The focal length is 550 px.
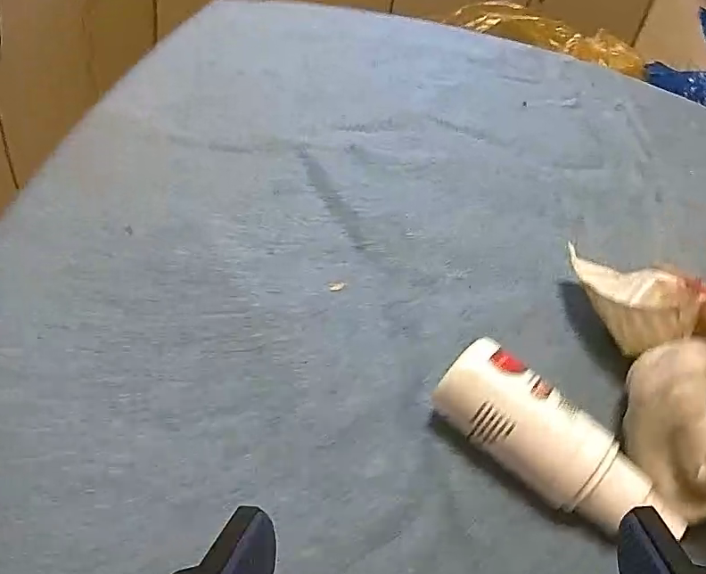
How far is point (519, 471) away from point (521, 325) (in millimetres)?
75

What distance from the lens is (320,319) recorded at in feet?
0.695

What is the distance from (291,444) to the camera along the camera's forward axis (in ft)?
0.568

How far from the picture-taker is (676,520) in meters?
0.146

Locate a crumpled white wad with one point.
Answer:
(693, 427)

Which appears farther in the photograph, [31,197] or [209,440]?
[31,197]

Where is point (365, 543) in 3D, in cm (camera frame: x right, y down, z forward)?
(0.2, 7.6, 15.1)

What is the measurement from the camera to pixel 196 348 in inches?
7.73

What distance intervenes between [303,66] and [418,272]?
0.719 feet

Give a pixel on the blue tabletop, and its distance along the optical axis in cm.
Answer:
(274, 240), 24.1 cm

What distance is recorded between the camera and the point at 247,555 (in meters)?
0.106

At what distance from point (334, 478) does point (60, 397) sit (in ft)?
0.341

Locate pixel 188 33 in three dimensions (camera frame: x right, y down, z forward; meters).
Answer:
(-0.143, -0.214, 0.412)

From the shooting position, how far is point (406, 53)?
0.416 metres

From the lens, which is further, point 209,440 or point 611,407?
point 611,407

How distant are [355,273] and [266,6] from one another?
367 mm

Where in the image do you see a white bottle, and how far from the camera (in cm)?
[532, 431], 15.7 cm

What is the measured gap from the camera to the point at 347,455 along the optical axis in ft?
0.566

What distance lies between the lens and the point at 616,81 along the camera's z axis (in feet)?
1.515

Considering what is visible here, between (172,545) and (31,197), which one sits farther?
(31,197)
